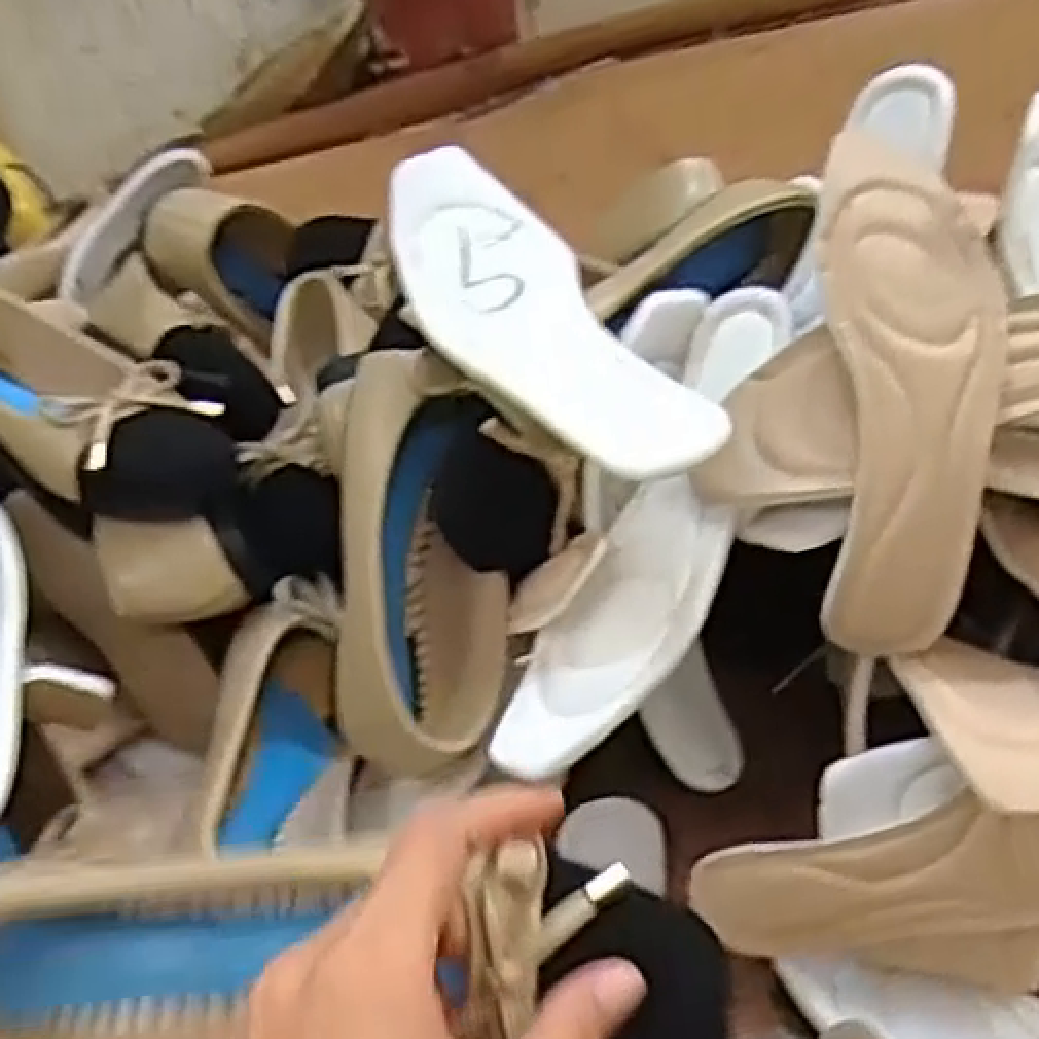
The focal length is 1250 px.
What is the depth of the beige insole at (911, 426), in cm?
48.7
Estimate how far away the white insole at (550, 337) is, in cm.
51.4
